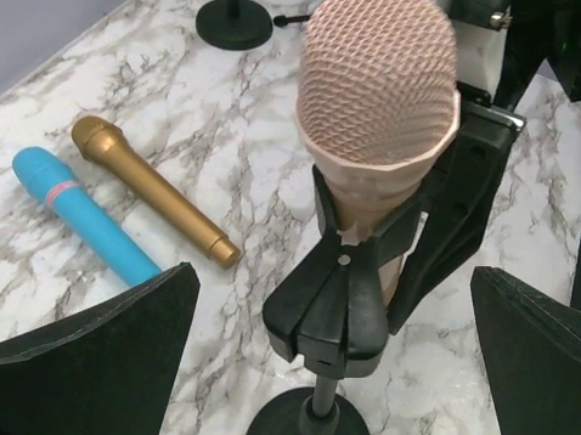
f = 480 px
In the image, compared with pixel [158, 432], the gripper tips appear higher.
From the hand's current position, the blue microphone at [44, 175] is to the left.
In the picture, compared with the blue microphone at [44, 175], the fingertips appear lower.
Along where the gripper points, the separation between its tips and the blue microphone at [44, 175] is 0.255m.
